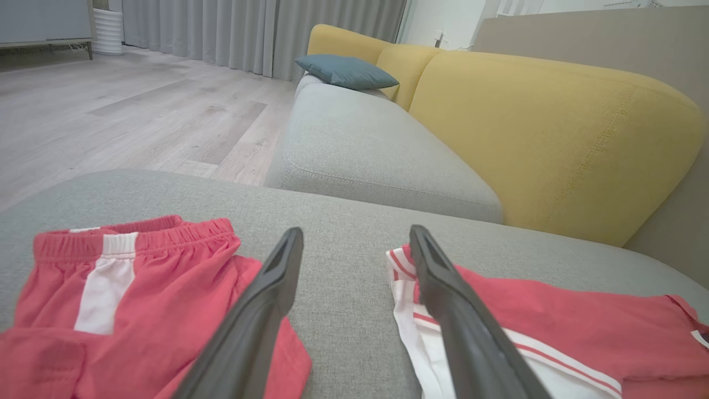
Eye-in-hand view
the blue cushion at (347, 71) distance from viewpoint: 147.9cm
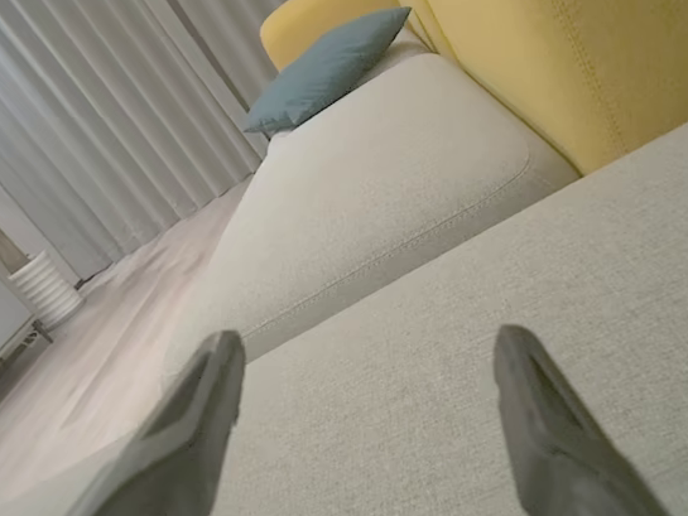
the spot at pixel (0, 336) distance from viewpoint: 293.8cm
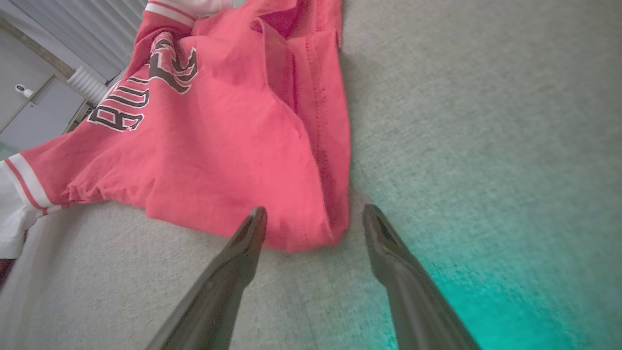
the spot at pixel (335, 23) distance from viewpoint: 14.5cm
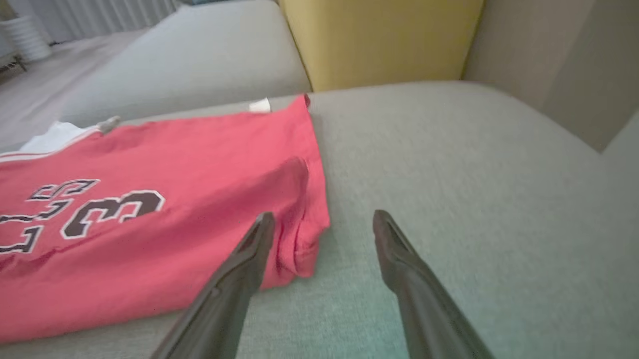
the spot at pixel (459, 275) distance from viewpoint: 15.6cm
